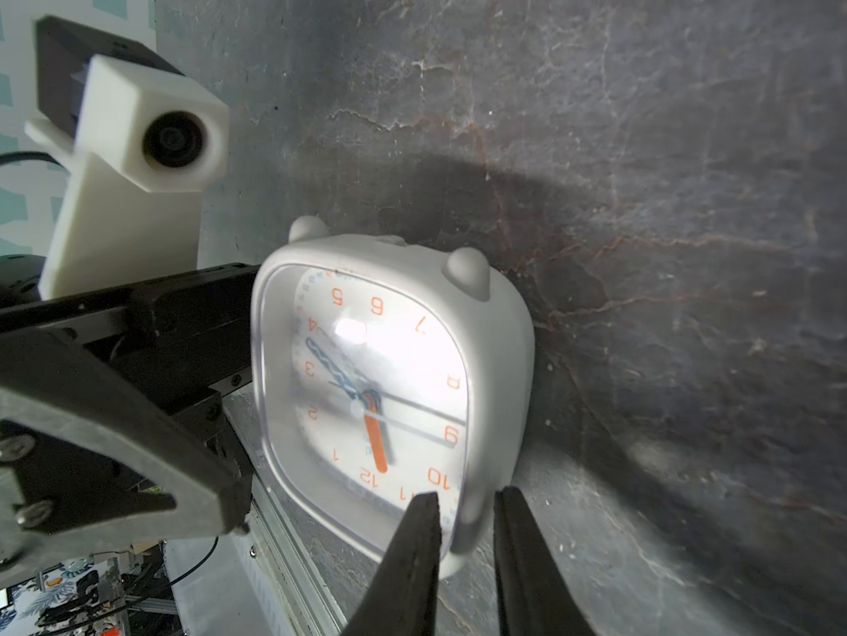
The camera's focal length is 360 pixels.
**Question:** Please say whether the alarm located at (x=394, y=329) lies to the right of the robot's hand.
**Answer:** no

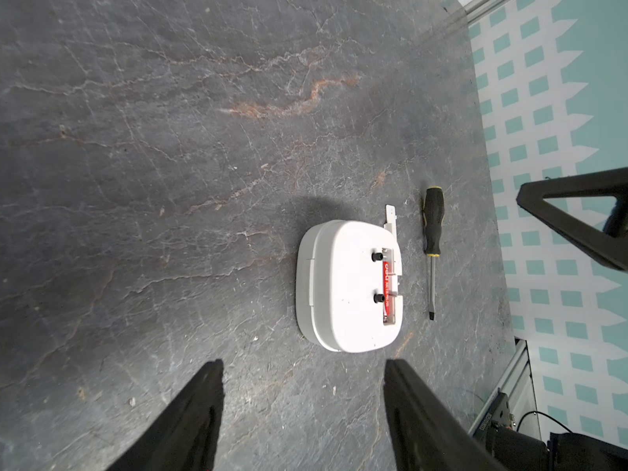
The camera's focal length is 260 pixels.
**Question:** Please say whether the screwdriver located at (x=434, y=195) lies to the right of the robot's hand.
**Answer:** yes

